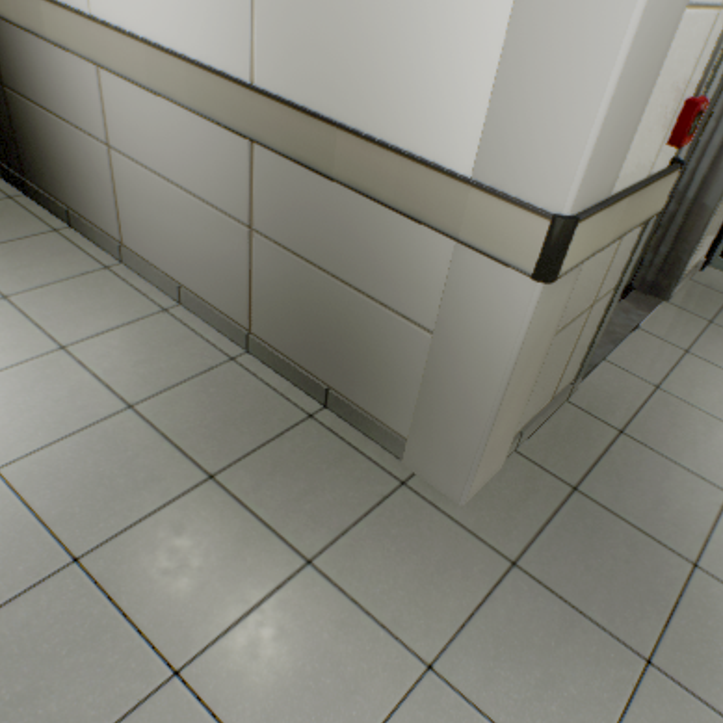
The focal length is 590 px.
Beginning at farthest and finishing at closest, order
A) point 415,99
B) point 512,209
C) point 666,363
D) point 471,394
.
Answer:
point 666,363
point 471,394
point 415,99
point 512,209

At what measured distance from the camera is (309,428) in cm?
243

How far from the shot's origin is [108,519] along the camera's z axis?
1.98 metres

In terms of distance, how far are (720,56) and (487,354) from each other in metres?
1.25

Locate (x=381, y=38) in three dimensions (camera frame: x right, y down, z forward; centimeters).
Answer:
(6, -90, 171)

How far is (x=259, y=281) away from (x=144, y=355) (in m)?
0.63

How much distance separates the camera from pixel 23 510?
1968 mm

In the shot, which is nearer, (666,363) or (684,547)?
(684,547)

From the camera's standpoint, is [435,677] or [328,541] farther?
[328,541]

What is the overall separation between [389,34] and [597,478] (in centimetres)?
180

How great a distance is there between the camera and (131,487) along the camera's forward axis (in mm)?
2088

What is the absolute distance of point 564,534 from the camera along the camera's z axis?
214 cm

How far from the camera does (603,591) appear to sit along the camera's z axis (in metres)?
1.96

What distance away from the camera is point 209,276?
277 cm

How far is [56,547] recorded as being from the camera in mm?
1873

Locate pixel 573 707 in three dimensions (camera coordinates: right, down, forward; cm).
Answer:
(61, 100, 164)

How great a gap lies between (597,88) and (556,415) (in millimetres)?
1646

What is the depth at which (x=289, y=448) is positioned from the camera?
2324mm

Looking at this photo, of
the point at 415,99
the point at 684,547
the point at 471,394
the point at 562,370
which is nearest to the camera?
the point at 415,99

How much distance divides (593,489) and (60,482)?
6.53ft

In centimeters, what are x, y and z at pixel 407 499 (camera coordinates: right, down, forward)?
(18, 52, 219)

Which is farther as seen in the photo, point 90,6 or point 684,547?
point 90,6

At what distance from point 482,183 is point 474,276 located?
27 centimetres
